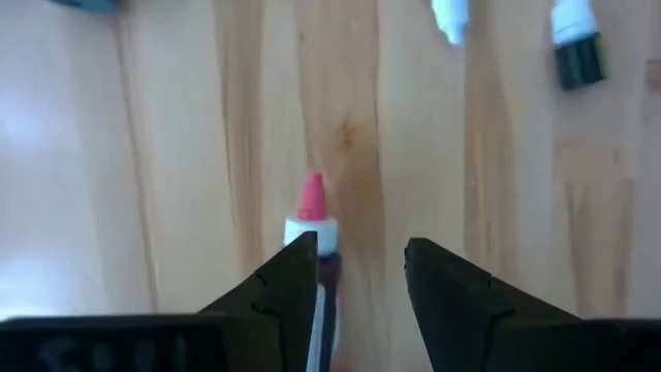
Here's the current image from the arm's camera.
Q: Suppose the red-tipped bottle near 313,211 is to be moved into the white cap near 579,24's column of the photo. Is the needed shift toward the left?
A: no
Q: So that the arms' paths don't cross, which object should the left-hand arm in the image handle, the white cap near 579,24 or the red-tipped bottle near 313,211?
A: the red-tipped bottle
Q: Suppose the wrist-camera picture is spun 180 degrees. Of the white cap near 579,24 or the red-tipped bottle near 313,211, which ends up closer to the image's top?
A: the red-tipped bottle
